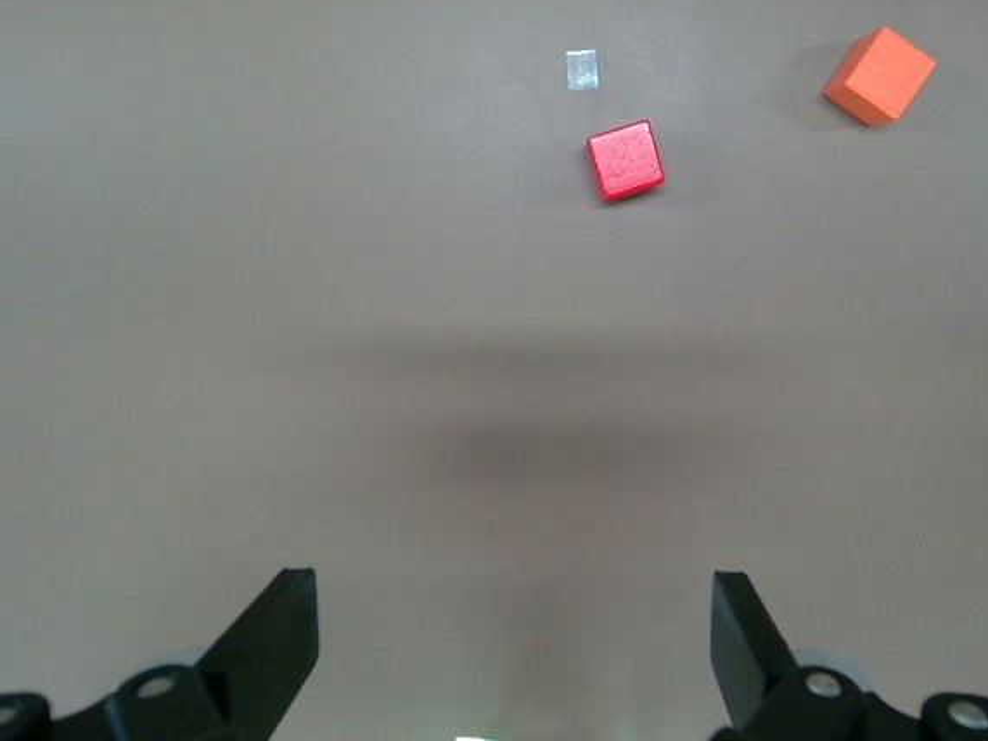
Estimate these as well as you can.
1. Vertical misalignment, gripper frame, to the red block at 625,153: how much and which way?
A: 16.8 cm down B: 16.8 cm up
B
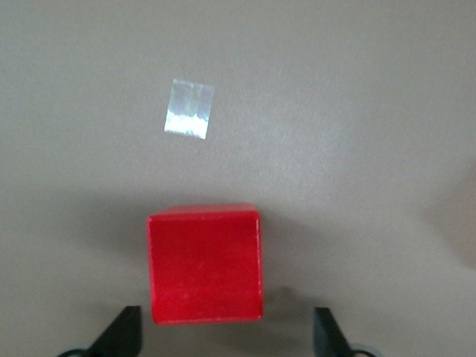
2. Vertical misalignment, gripper frame, to the red block at 205,247: how much and which way?
A: 4.5 cm down B: 4.5 cm up
B
